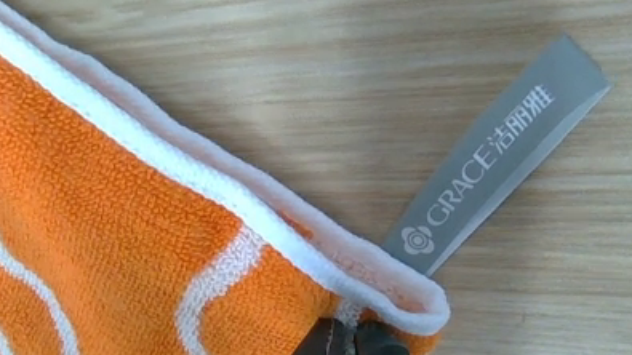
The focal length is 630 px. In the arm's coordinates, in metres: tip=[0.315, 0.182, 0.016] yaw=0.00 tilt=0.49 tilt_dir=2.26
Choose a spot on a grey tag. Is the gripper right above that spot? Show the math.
Grey tag: at (527, 122)
Where the gripper would land: (354, 325)
Error right in the picture ≈ 0.034 m
Error up in the picture ≈ 0.054 m
Picture right, in the arm's axes = (cos(yaw), sin(yaw)) = (cos(0.00), sin(0.00)) = (1.000, 0.000)
Picture up, in the arm's axes = (-sin(yaw), cos(yaw)) = (0.000, 1.000)
Move = error right × picture right + error up × picture up = 0.034 × (1.000, 0.000) + 0.054 × (0.000, 1.000) = (0.034, 0.054) m
New position = tip + move = (0.315, 0.182) + (0.034, 0.054) = (0.349, 0.236) m
Distance to move = √(0.034² + 0.054²) = 0.064 m
Lined up (within 0.02 m)? 0.064 ≥ 0.02, so no
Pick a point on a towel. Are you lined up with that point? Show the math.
Towel: at (64, 258)
Where the gripper would land: (354, 325)
Error right in the picture ≈ -0.068 m
Error up in the picture ≈ 0.015 m
Picture right, in the arm's axes = (cos(yaw), sin(yaw)) = (cos(0.00), sin(0.00)) = (1.000, 0.000)
Picture up, in the arm's axes = (-sin(yaw), cos(yaw)) = (0.000, 1.000)
Move = error right × picture right + error up × picture up = -0.068 × (1.000, 0.000) + 0.015 × (0.000, 1.000) = (-0.068, 0.015) m
New position = tip + move = (0.315, 0.182) + (-0.068, 0.015) = (0.247, 0.197) m
Distance to move = √((-0.068)² + 0.015²) = 0.070 m
Lined up (within 0.02 m)? 0.070 ≥ 0.02, so no
